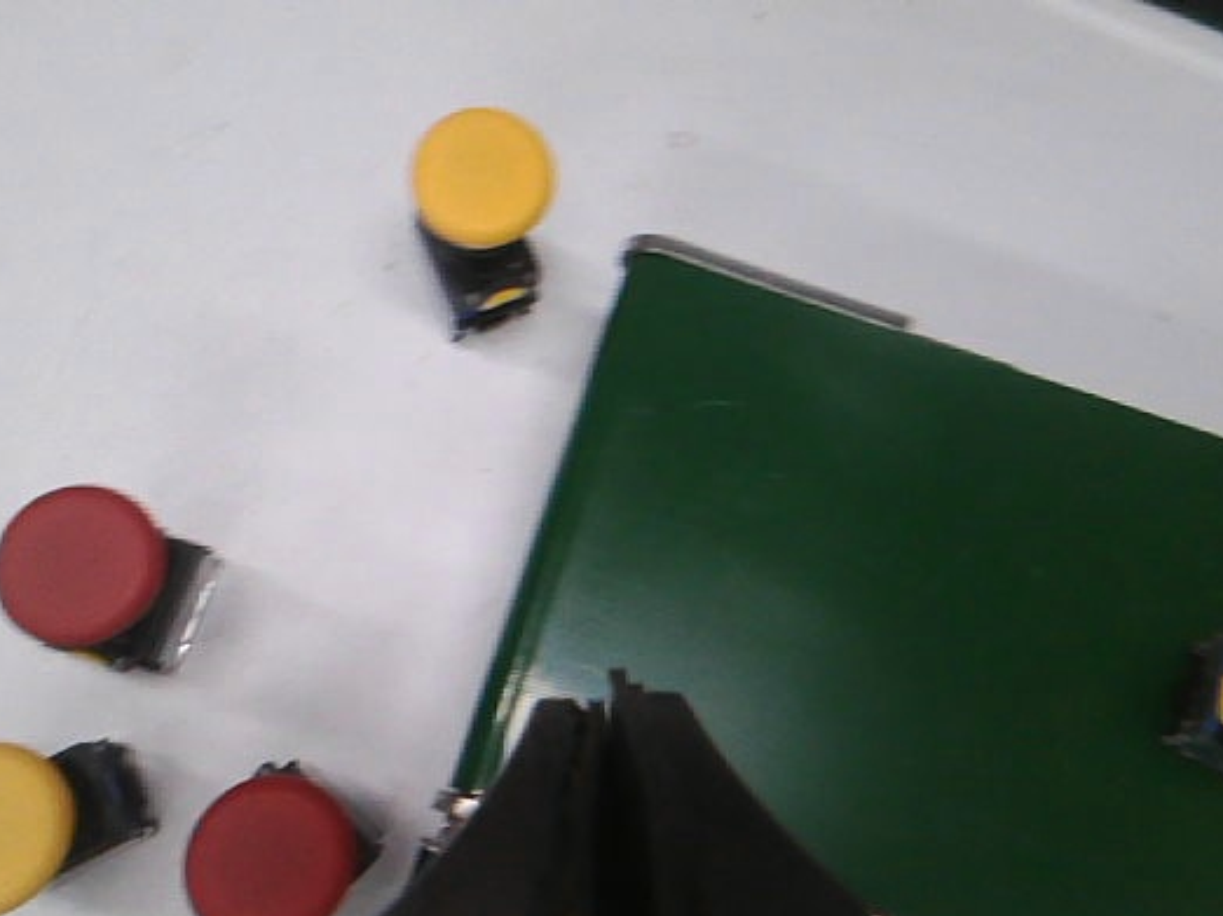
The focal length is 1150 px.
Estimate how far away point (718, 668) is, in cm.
29.1
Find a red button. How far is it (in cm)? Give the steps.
Location: (80, 556)
Edge pixels: (31, 502), (125, 628)
Span in the image = sqrt((125 - 31)**2 + (628 - 502)**2) = 157 px
Physical span ~ 3.8 cm
Distance from the camera = focal length * physical span / span in the image = 1150 * 3.8 / 157 = 27.8 cm
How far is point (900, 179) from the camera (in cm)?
40.2
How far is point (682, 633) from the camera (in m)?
0.292
